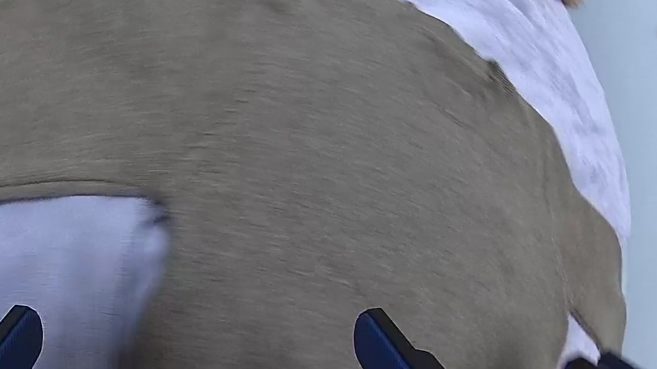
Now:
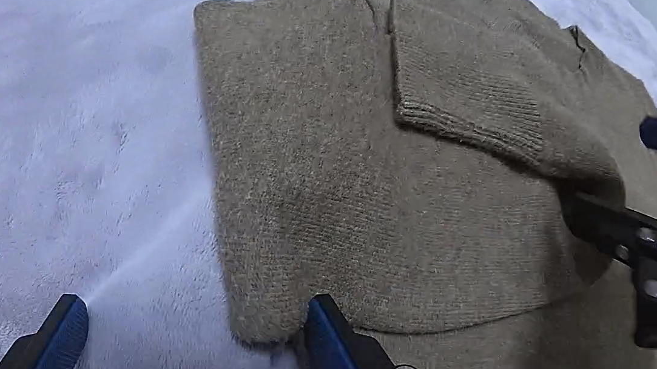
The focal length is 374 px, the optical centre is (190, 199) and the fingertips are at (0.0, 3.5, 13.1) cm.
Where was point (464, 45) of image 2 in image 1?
[355, 47]
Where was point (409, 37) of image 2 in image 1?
[302, 33]
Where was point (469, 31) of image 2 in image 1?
[370, 37]
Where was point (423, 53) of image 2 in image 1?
[310, 46]
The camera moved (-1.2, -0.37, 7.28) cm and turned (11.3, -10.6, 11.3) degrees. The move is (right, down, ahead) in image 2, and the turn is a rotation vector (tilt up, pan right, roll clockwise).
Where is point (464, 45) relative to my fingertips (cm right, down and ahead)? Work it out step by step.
Match in image 1: (355, 47)
Lens distortion: too large to triangulate
Depth by eye ≈ 15.9 cm
Right of the camera ≈ 15.8 cm
Down from the camera ≈ -9.0 cm
Offset = (right, down, depth) - fingertips = (15.8, -9.0, 15.9) - (0.0, 3.5, 13.1) = (15.8, -12.5, 2.8) cm
Would closing now pinch that exact spot? no
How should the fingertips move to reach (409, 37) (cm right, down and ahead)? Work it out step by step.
Match in image 1: (302, 33)
Lens distortion: too large to triangulate
Depth by eye ≈ 16.1 cm
Right of the camera ≈ 11.7 cm
Down from the camera ≈ -8.7 cm
Offset = (right, down, depth) - fingertips = (11.7, -8.7, 16.1) - (0.0, 3.5, 13.1) = (11.7, -12.2, 3.0) cm
Would closing now pinch that exact spot? no
